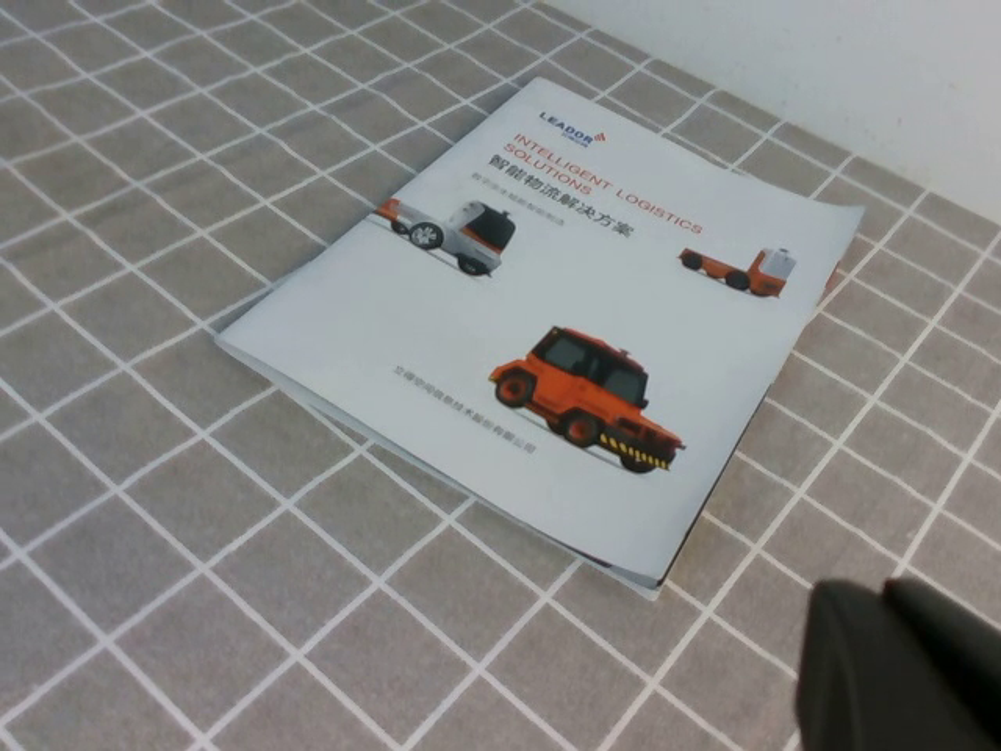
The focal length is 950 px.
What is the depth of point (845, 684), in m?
0.095
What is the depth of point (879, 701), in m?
0.086
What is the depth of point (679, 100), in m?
0.609
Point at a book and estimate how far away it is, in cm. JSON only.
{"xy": [548, 299], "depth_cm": 46.4}
